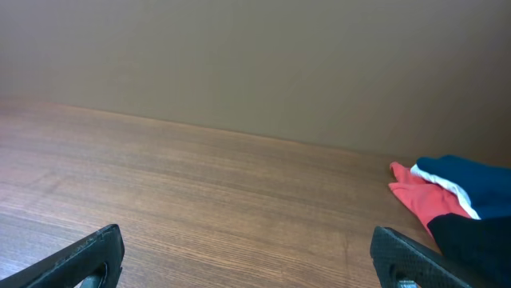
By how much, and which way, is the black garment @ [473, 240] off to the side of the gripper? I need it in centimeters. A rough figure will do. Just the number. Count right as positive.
+27

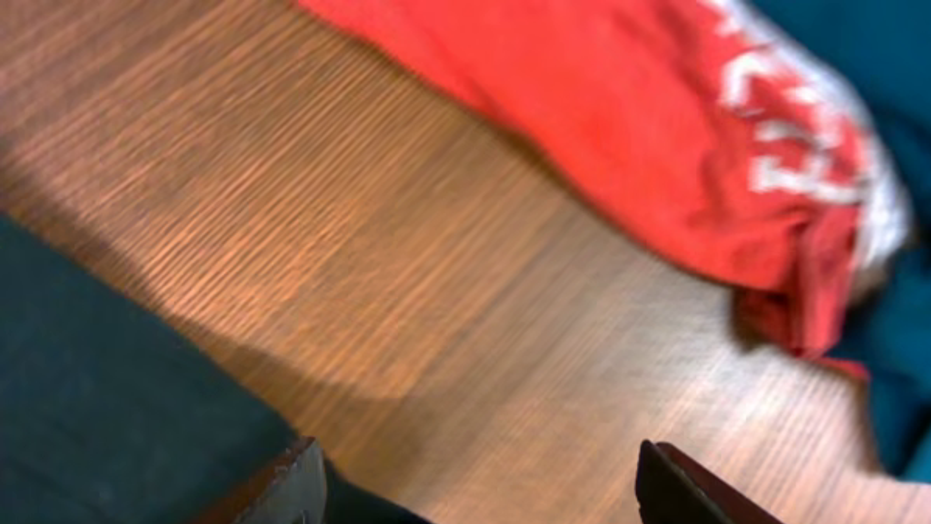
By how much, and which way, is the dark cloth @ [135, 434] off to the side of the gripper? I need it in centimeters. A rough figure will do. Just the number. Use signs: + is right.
-11

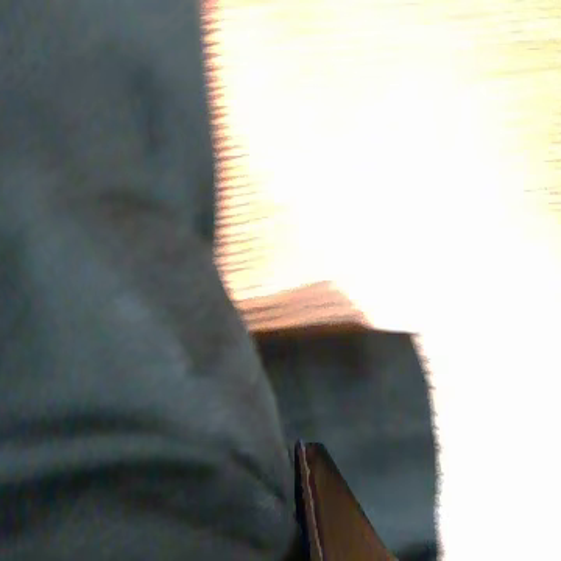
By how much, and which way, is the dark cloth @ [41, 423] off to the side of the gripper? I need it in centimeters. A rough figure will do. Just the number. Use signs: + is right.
-5

